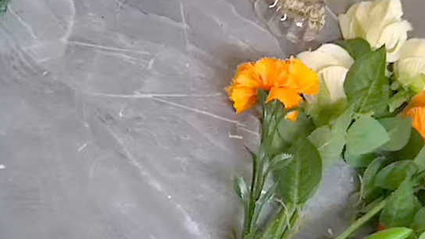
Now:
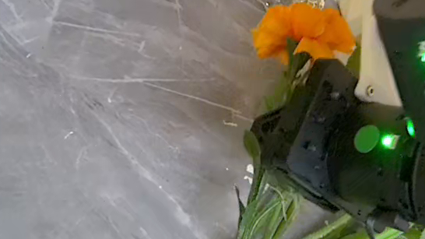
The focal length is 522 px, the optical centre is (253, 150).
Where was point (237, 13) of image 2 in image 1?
[240, 32]
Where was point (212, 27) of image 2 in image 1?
[218, 45]
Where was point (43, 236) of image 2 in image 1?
out of view
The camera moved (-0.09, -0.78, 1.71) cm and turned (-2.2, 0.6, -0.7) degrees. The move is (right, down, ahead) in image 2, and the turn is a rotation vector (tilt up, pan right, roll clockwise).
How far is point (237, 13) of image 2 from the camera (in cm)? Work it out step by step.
Match in image 1: (240, 32)
Lens distortion: small, but non-square pixels can throw off triangulation
Depth by eye: about 46.6 cm
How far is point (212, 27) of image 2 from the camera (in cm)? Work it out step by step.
Match in image 1: (218, 45)
Lens distortion: small, but non-square pixels can throw off triangulation
Depth by eye: about 44.5 cm
